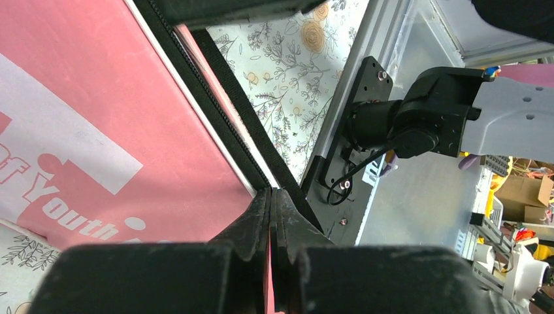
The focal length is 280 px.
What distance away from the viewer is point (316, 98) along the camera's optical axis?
0.354 m

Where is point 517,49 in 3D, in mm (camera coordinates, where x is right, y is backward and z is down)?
(455, -528, -210)

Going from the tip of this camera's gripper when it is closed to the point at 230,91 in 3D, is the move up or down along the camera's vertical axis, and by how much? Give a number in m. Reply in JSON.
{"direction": "up", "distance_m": 0.056}

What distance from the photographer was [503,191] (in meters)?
2.531

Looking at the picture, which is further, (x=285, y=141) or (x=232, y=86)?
(x=285, y=141)

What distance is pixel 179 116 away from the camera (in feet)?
0.488

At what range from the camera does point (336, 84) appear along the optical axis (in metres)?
0.373

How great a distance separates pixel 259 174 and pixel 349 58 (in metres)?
0.303

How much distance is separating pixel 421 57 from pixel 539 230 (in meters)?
2.961

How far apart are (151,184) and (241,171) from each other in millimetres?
59

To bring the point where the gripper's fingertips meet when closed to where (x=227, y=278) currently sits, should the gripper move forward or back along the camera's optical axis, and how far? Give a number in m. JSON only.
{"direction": "back", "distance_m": 0.116}

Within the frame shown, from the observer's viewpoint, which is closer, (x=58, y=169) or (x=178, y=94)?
(x=178, y=94)

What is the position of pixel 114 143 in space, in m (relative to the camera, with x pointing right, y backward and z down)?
(-0.094, -0.160, -0.009)

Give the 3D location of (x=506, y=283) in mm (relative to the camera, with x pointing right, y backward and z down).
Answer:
(601, -731, 325)

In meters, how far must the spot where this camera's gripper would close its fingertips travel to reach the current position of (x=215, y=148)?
0.040

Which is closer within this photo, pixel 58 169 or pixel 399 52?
pixel 58 169

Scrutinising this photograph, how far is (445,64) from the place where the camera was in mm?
544

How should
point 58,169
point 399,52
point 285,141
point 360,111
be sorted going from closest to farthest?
1. point 58,169
2. point 285,141
3. point 360,111
4. point 399,52

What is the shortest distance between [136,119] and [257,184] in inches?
2.95

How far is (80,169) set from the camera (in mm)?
167

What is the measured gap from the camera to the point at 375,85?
0.407 meters

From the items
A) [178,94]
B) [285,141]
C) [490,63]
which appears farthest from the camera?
[490,63]

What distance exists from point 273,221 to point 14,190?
0.179 meters

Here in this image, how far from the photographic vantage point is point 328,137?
36.7cm

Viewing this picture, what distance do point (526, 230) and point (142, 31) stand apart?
331.2 cm

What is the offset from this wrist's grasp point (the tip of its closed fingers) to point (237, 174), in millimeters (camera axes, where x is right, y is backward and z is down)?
(-20, -1, -11)

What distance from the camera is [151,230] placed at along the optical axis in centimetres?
17.8
